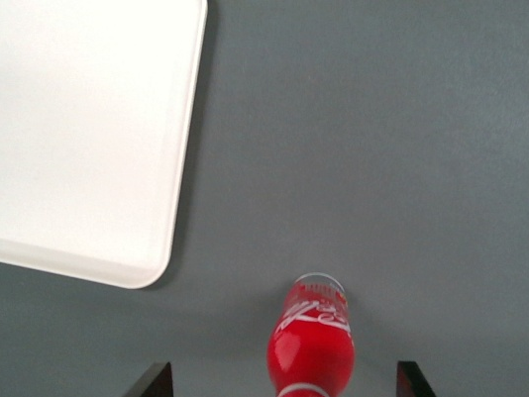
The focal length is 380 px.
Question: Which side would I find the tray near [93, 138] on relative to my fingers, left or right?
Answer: left

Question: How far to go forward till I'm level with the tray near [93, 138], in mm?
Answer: 180

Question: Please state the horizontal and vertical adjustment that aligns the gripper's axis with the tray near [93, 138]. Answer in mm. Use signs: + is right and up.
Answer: -170, 116

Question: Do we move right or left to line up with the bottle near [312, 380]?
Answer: right

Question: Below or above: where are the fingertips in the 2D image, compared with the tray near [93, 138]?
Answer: below

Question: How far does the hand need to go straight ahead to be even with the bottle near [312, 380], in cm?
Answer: 2

